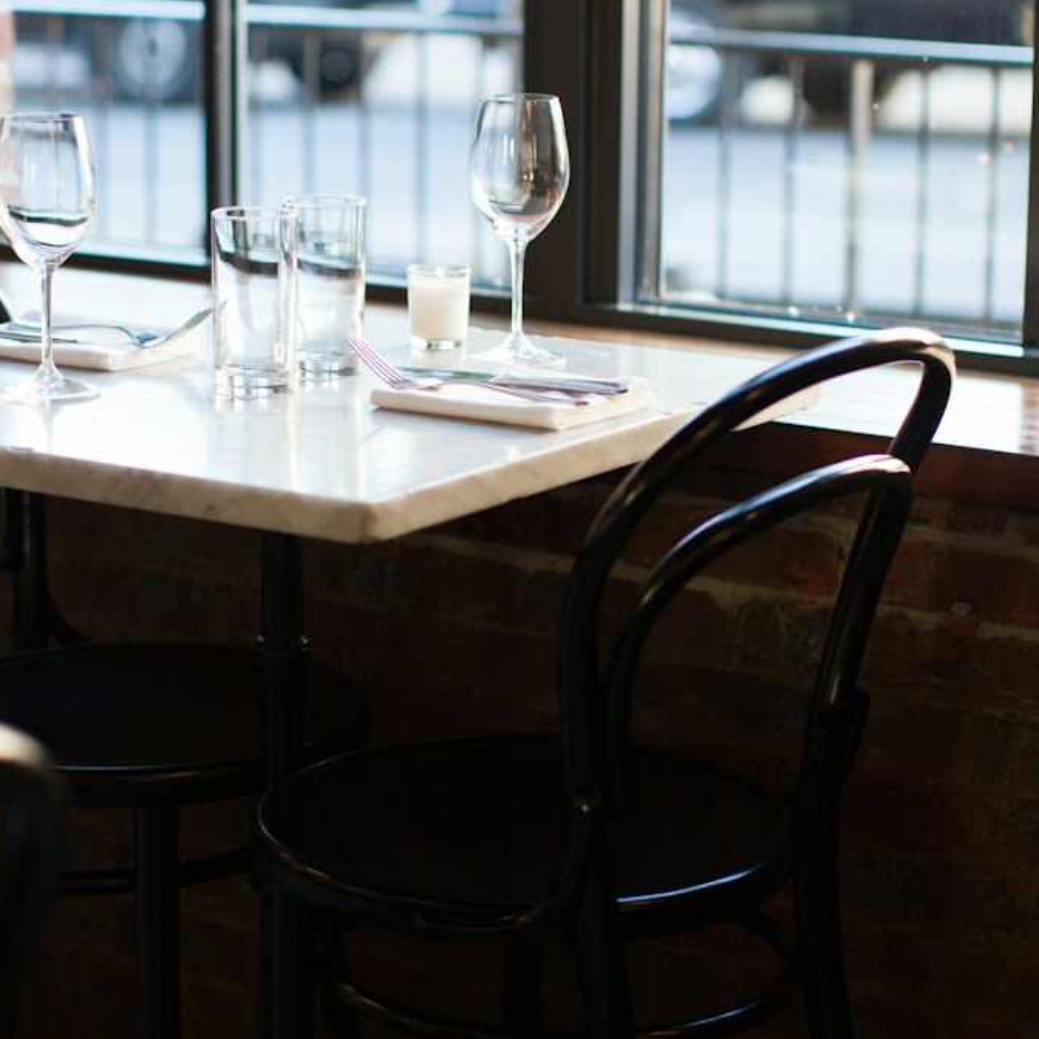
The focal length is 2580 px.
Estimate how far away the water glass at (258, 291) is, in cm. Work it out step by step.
Endpoints: (254, 207), (252, 398)
Physical size ≈ 15.5 cm
Size in pixels = √((254 - 252)² + (398 - 207)²) = 191 px
Depth = focal length · physical size / size in pixels = 2580 · 15.5 / 191 = 209.4 cm
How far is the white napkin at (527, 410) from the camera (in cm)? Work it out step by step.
Endpoints: (368, 398), (648, 405)
Physical size ≈ 21.7 cm
Size in pixels = √((648 - 368)² + (405 - 398)²) = 280 px
Depth = focal length · physical size / size in pixels = 2580 · 21.7 / 280 = 199.9 cm
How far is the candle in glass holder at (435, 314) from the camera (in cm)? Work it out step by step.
Endpoints: (438, 265), (438, 352)
Physical size ≈ 7.6 cm
Size in pixels = 352 - 265 = 87 px
Depth = focal length · physical size / size in pixels = 2580 · 7.6 / 87 = 225.4 cm
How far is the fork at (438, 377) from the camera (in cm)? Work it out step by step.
Endpoints: (353, 352), (583, 404)
Physical size ≈ 19.1 cm
Size in pixels = √((583 - 353)² + (404 - 352)²) = 236 px
Depth = focal length · physical size / size in pixels = 2580 · 19.1 / 236 = 208.8 cm
